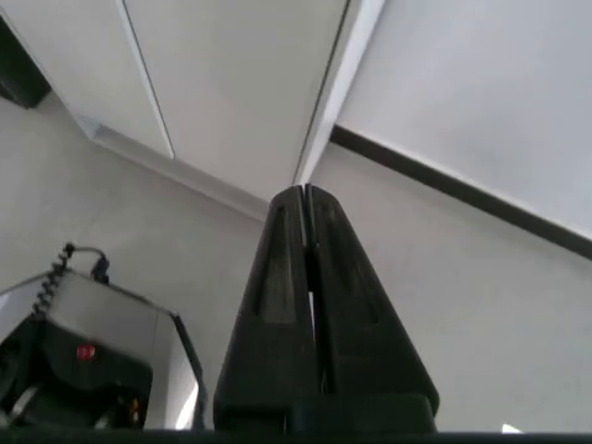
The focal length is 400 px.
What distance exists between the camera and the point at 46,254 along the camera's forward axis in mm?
955

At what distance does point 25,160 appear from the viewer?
1005mm

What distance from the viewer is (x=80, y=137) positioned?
3.410ft

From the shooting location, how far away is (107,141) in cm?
102.7

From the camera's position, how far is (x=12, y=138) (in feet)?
3.33

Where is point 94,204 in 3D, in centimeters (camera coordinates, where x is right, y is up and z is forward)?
(-51.6, 4.6, 100.1)

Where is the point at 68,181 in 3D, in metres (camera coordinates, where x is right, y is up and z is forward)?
(-0.588, 0.104, 1.007)

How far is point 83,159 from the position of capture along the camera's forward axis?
3.364 feet

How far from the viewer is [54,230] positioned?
973mm

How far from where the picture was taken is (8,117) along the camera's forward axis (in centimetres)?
102.7

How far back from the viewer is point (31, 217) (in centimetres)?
97.2
